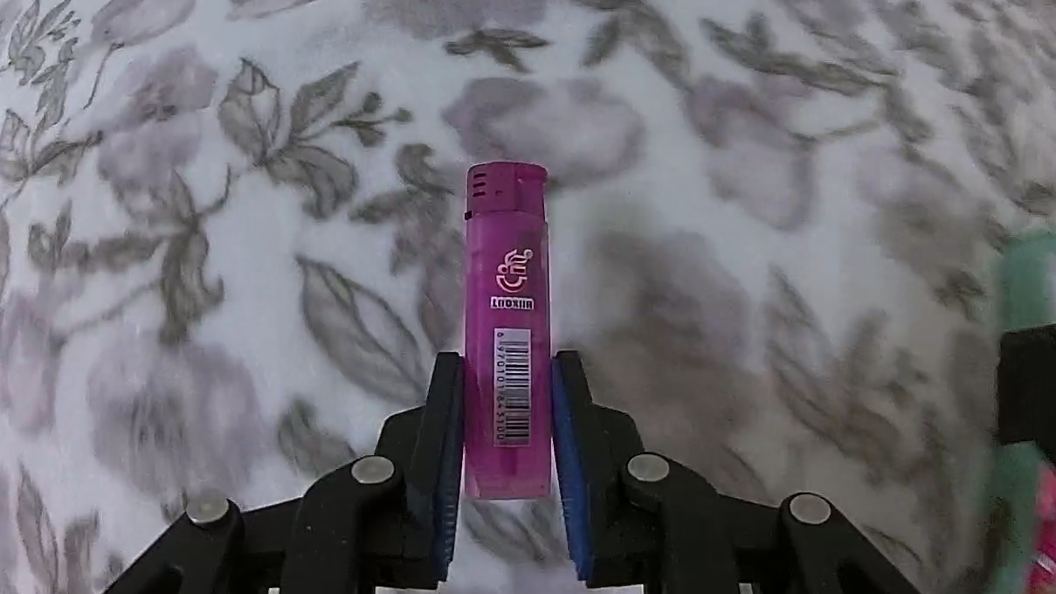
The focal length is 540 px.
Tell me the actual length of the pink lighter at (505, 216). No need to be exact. 8 cm
